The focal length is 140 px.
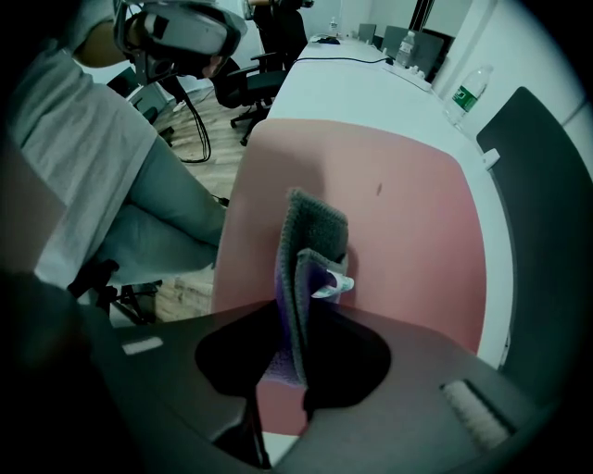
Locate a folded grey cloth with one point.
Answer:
[315,231]

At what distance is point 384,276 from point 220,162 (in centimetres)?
142.4

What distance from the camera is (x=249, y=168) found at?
0.526ft

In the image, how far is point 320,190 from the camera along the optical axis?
151 mm

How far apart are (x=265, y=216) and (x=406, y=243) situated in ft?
0.523

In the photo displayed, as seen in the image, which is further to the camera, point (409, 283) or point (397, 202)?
point (397, 202)

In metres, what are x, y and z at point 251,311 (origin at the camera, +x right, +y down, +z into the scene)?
(-0.025, 0.045, 0.071)

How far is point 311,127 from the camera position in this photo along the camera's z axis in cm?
18.0

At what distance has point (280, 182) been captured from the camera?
0.154 metres

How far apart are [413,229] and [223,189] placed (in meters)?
1.205

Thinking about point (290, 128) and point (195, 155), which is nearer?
point (290, 128)

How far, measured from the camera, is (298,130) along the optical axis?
0.178 metres

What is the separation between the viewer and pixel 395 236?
136 mm

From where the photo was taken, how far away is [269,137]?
0.573 feet

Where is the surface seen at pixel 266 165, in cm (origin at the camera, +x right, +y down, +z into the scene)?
(-3.7, -8.3, 16.1)

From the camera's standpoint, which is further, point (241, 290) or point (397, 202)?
point (397, 202)

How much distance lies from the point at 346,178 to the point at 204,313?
1.102 metres

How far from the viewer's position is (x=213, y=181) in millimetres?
1057
